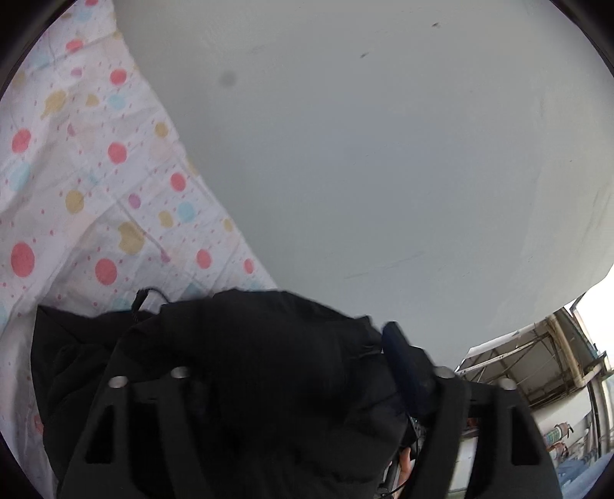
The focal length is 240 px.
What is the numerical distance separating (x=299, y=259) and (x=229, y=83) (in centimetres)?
36.2

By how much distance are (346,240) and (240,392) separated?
40.0 centimetres

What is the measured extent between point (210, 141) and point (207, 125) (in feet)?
0.093

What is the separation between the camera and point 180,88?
0.832ft

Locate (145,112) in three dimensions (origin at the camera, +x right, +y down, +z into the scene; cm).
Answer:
(-16.4, -14.8, 15.5)

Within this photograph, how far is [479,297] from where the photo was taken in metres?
0.600

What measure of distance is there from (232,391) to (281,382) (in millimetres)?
24

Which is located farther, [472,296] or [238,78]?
[472,296]

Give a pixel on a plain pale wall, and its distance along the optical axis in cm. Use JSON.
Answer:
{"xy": [365, 153], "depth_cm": 34.9}

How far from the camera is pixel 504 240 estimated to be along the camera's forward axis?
1.454ft

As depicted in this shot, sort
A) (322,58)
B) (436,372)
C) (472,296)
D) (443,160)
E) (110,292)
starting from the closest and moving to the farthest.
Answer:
(436,372) < (110,292) < (322,58) < (443,160) < (472,296)

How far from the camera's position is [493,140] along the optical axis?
279mm

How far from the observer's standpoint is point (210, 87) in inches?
10.36

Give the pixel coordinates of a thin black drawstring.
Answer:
(139,299)

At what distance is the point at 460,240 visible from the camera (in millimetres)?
460

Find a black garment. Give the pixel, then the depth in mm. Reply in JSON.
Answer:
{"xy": [250, 352], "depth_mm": 104}

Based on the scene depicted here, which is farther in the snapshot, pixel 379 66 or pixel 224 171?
pixel 224 171

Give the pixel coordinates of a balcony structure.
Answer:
(537,364)

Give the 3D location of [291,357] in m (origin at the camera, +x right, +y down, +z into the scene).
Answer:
(-0.009, 0.046, 0.107)

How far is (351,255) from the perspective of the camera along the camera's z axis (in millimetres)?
491

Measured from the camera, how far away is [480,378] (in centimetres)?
235.4
